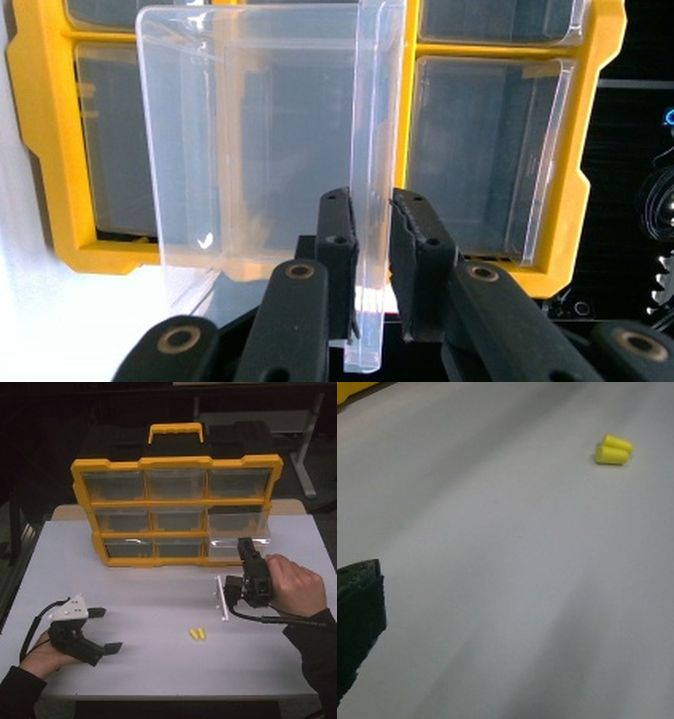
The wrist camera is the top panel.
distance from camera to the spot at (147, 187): 21.0 cm.
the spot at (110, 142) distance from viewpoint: 20.4 cm.
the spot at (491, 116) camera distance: 18.9 cm.
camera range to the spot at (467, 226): 20.5 cm.
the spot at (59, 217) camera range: 20.0 cm.
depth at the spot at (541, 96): 18.4 cm.
